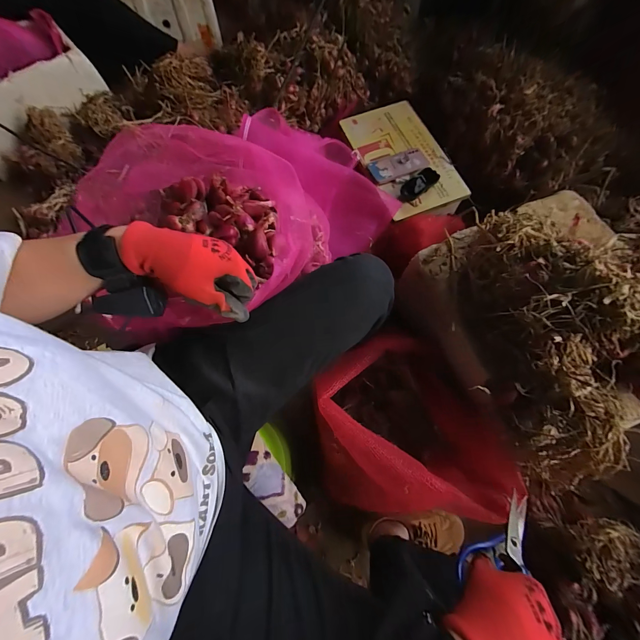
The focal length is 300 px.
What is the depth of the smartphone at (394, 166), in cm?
81.5
